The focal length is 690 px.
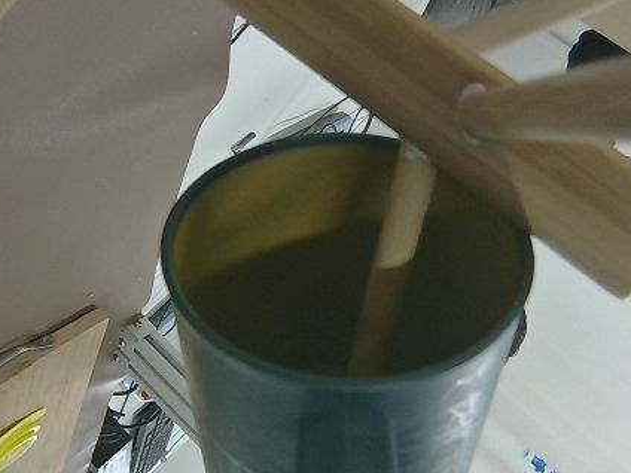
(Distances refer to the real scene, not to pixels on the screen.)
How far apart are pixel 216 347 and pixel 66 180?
391 millimetres

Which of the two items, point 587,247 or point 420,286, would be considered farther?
point 420,286

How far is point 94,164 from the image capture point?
0.50 metres

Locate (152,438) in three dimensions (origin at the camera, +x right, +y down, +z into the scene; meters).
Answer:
(-0.341, 0.421, 1.446)

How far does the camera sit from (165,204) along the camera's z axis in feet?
2.08

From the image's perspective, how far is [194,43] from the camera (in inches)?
19.36

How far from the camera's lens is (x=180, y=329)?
14.3 cm

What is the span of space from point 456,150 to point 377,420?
0.196 ft

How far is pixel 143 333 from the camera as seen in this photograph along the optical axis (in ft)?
2.45

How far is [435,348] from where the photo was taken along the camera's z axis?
0.608 ft

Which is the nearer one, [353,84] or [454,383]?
[454,383]

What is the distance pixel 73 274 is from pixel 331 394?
19.94 inches

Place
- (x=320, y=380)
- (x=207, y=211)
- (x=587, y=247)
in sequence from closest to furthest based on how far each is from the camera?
(x=320, y=380), (x=587, y=247), (x=207, y=211)

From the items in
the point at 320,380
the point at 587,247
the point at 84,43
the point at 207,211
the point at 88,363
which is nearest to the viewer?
the point at 320,380

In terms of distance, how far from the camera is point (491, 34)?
15.8 cm

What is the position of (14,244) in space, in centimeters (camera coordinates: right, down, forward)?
(-21.4, 0.6, 48.5)

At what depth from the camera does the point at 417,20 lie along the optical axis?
0.15 metres

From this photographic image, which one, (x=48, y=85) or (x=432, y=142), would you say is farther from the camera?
(x=48, y=85)

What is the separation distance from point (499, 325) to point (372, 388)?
0.101 feet

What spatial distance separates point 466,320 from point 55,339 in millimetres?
528

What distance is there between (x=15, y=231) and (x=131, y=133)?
10.8 cm

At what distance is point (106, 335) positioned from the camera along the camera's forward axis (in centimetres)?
71.8

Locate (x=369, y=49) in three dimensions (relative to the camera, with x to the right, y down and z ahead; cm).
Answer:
(1.2, -4.1, 15.1)
